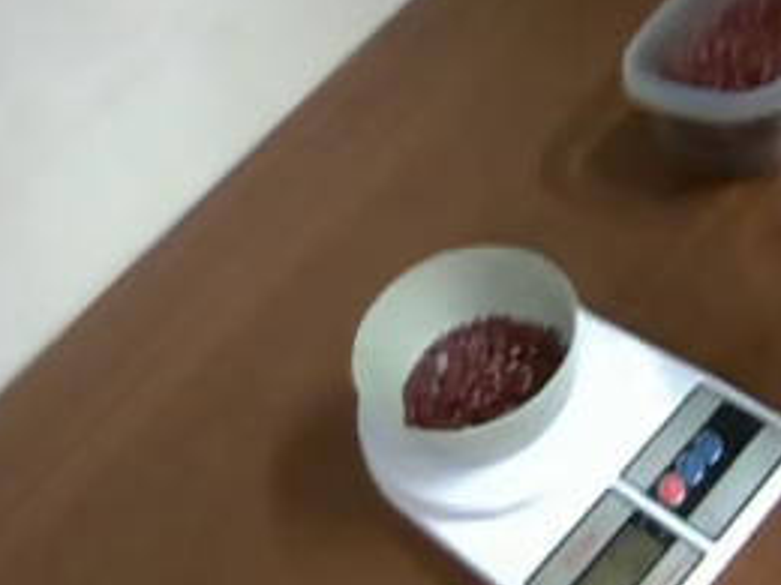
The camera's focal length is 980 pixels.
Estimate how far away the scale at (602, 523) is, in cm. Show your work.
Physical size ≈ 15.0 cm
Edges: (476, 570), (656, 353)
Size in pixels = √((656 - 476)² + (570 - 353)²) = 282 px
Distance = focal length × physical size / size in pixels = 980 × 15.0 / 282 = 52.1 cm
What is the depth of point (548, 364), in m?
0.505
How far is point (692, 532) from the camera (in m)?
0.462
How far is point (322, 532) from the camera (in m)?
0.563
